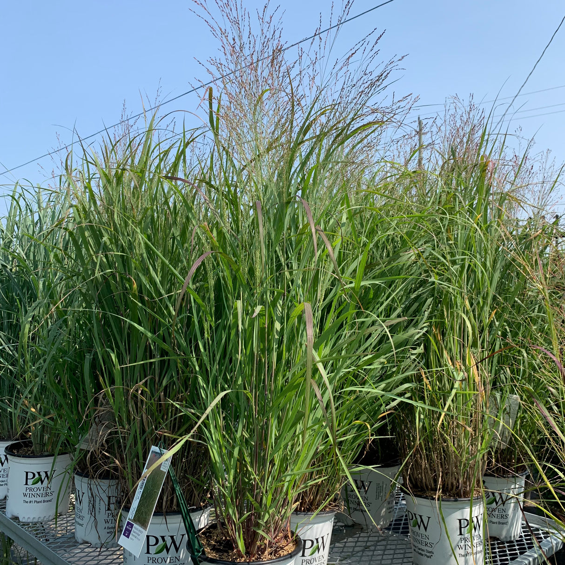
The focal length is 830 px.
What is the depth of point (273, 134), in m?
1.42
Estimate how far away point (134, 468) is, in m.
1.60
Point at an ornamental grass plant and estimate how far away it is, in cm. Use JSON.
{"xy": [137, 306], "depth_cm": 151.0}
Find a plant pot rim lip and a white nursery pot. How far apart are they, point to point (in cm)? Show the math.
Plant pot rim lip: at (171, 514), depth ≈ 153.8 cm
White nursery pot: at (36, 485), depth ≈ 190.2 cm
Offset in the image plane ≈ 36.1 cm
Depth offset = 190.2 − 153.8 = 36.4 cm
Distance = √(offset in the image plane² + depth offset²) = √(36.1² + 36.4²) = 51.3 cm
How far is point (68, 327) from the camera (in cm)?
177.9
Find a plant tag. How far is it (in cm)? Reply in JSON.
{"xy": [144, 503], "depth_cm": 143.5}
